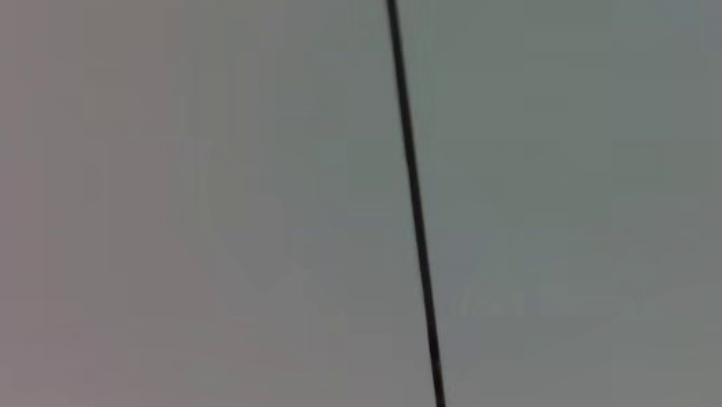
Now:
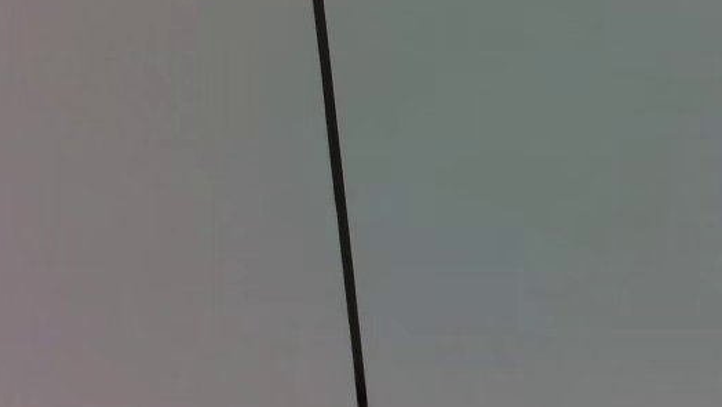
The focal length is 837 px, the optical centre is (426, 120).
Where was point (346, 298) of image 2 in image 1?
[417, 254]
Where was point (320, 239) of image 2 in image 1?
[392, 196]
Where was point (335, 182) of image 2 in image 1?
[406, 141]
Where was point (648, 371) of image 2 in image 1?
[714, 327]
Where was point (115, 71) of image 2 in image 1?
[197, 35]
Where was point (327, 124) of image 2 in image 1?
[398, 85]
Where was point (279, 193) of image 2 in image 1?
[352, 152]
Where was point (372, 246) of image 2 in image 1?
[442, 203]
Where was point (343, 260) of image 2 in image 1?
[414, 216]
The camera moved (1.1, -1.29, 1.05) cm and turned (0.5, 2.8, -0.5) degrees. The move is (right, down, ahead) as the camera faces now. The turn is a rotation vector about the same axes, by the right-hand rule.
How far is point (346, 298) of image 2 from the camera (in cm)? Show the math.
Same point in image 1: (417, 254)
Lens distortion: small
With the camera's turn undone = (417, 254) rotated by (-0.5, -2.8, 0.5) degrees = (375, 261)
Shift in y = 261 - 298 = -37 px
Pixels from centre = 261 - 120 = 141 px
Depth = (focal length · move down - pixels from centre · move ahead) / shift = (837 · (-1.29) - 141 · 1.05) / (-37) = (-1079.73 - 148.05) / (-37) = -1227.78 / (-37) = 33.2 cm
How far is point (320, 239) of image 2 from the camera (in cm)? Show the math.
Same point in image 1: (392, 196)
Lens distortion: small
With the camera's turn undone = (392, 196) rotated by (-0.5, -2.8, 0.5) degrees = (350, 203)
Shift in y = 203 - 239 = -36 px
Pixels from centre = 203 - 120 = 83 px
Depth = (focal length · move down - pixels from centre · move ahead) / shift = (837 · (-1.29) - 83 · 1.05) / (-36) = (-1079.73 - 87.15) / (-36) = -1166.88 / (-36) = 32.4 cm
